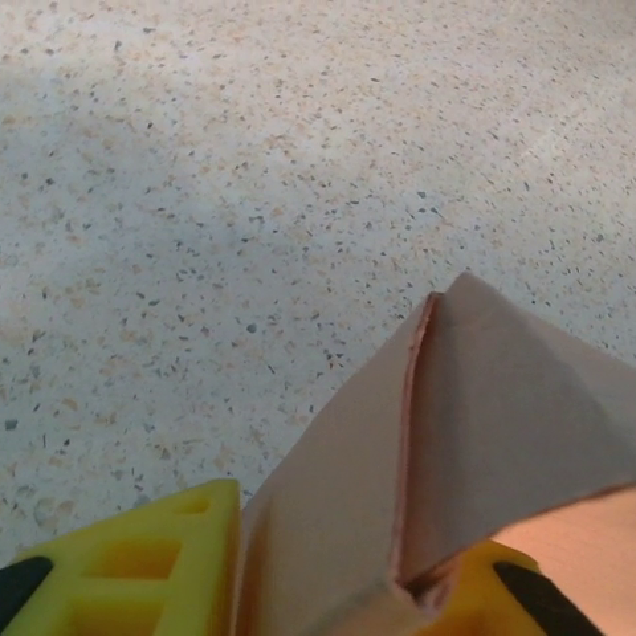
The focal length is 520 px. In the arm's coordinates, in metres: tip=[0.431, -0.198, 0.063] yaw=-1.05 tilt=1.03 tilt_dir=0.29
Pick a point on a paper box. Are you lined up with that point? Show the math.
Paper box: at (485, 420)
Going straight down, the gripper lands at: (270, 506)
Error right in the image ~ 0.013 m
Error up in the image ~ 0.005 m
Image right, in the arm's axes = (cos(yaw), sin(yaw)) = (cos(-1.05), sin(-1.05)) = (0.498, -0.867)
Image up, in the arm's axes = (-sin(yaw), cos(yaw)) = (0.867, 0.498)
Move = error right * image right + error up * image up = 0.013 * (0.498, -0.867) + 0.005 * (0.867, 0.498) = (0.011, -0.009) m
New position = tip + move = (0.431, -0.198) + (0.011, -0.009) = (0.442, -0.207) m
Length of the move = sqrt(0.011**2 + (-0.009)**2) = 0.014 m
Lined up (within 0.02 m)? 0.014 < 0.02, so yes
